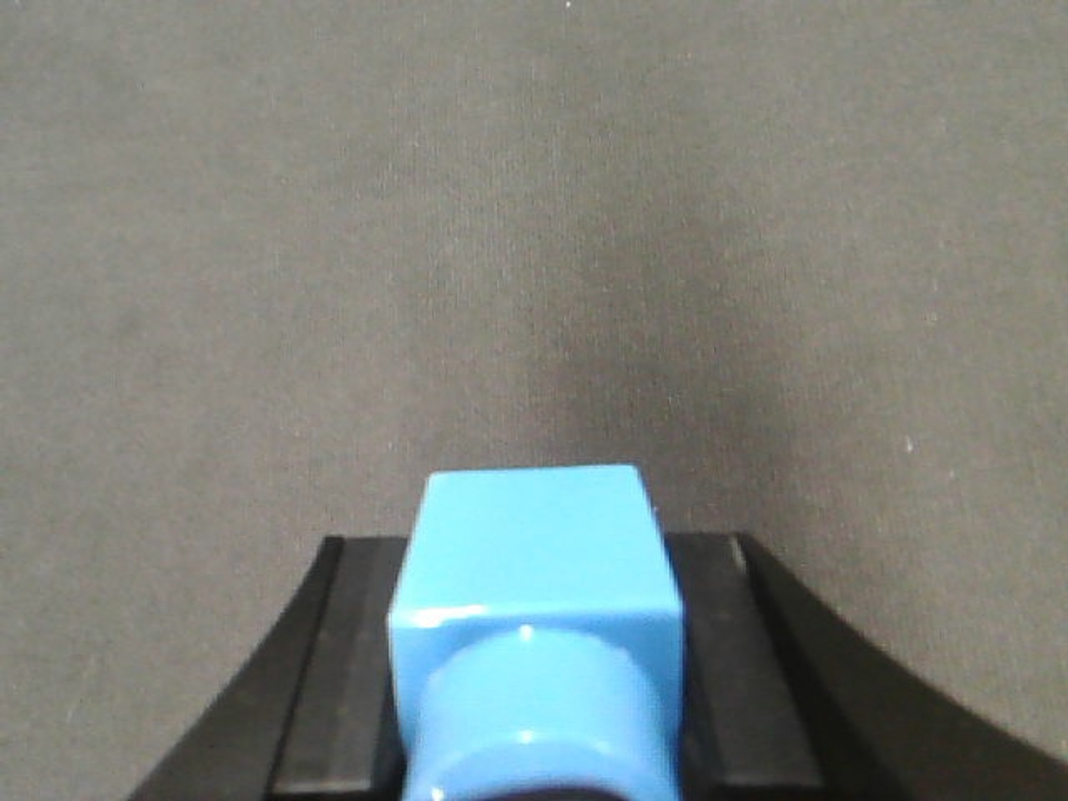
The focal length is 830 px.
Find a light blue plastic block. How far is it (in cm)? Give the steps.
Location: (536, 613)
Edges: (389, 633), (681, 633)
Size in pixels = 681 - 389 = 292 px
True size: about 2.9 cm
Distance from the camera = focal length * true size / size in pixels = 830 * 2.9 / 292 = 8.2 cm
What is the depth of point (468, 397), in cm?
33.0
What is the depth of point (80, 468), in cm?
34.6
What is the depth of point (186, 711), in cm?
30.8
